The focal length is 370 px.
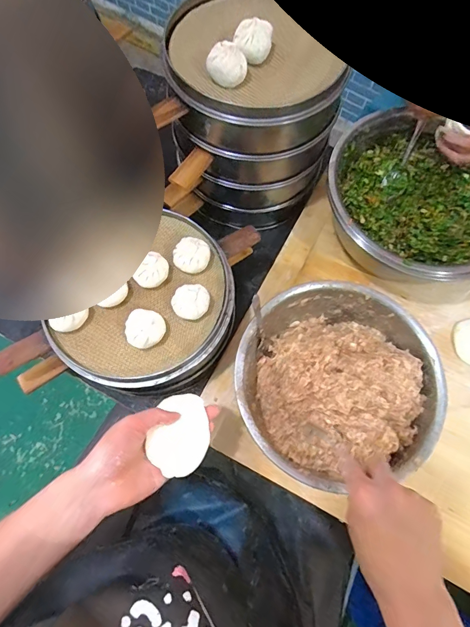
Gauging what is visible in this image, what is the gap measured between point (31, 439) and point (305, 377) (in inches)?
43.96

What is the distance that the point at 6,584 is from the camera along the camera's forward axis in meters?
0.309

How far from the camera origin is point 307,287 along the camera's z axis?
504mm

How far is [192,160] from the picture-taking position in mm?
515

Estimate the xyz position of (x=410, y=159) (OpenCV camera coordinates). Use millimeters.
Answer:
(286, -250, 601)

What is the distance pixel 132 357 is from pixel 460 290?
1.754 feet

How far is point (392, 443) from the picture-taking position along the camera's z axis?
1.463 feet

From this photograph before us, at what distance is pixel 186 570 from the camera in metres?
0.335

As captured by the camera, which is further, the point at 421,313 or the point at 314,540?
the point at 421,313

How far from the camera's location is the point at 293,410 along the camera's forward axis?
507mm

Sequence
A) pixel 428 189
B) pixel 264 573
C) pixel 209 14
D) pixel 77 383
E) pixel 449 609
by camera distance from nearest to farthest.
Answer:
pixel 449 609 → pixel 264 573 → pixel 209 14 → pixel 428 189 → pixel 77 383

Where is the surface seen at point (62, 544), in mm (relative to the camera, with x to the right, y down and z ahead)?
(-150, 202, 323)

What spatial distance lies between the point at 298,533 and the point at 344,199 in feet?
1.667

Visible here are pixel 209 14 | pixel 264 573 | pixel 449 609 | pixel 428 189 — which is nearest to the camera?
pixel 449 609

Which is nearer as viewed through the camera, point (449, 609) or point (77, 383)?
point (449, 609)

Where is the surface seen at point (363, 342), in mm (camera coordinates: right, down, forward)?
(177, 39, 509)

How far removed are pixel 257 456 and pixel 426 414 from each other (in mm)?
230

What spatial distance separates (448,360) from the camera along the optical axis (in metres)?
0.570

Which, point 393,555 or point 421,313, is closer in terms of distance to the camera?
point 393,555

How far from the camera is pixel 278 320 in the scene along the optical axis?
21.23 inches

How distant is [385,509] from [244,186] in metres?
0.466

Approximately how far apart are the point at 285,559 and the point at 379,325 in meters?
0.344

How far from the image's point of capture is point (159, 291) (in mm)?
504
